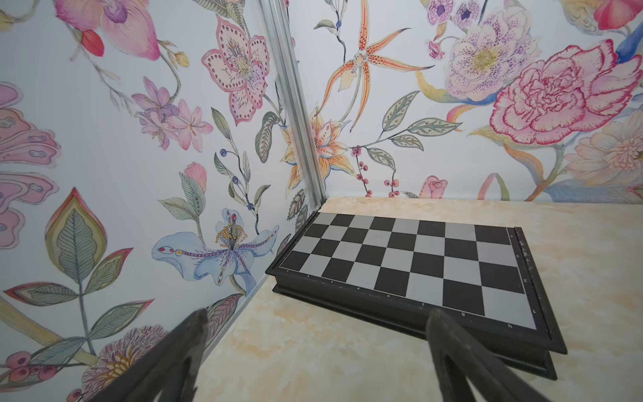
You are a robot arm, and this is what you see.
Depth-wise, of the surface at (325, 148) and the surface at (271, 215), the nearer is the surface at (271, 215).
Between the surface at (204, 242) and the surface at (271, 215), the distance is 6 in.
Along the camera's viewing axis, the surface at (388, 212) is 18 in out.
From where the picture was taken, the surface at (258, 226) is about 17 in away.
